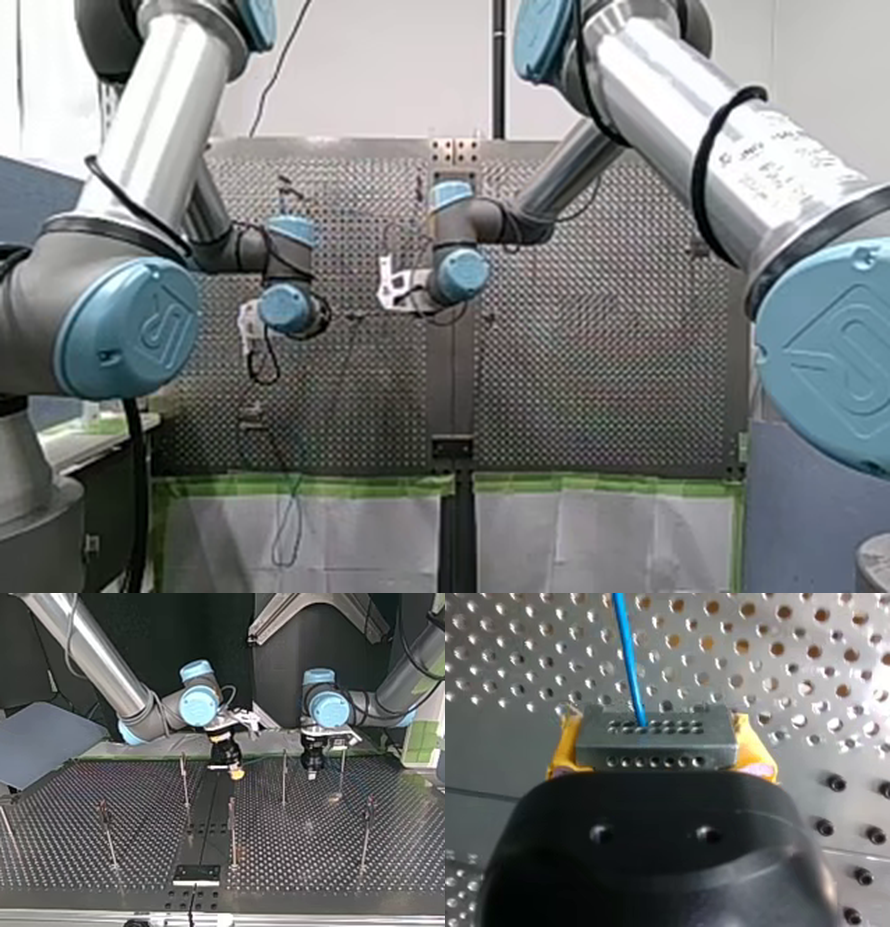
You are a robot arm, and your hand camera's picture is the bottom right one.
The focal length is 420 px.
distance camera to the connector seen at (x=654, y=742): 11 cm
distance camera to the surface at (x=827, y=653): 24 cm
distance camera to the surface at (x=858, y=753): 25 cm
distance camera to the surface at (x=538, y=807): 7 cm
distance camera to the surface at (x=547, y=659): 27 cm
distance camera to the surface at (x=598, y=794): 8 cm
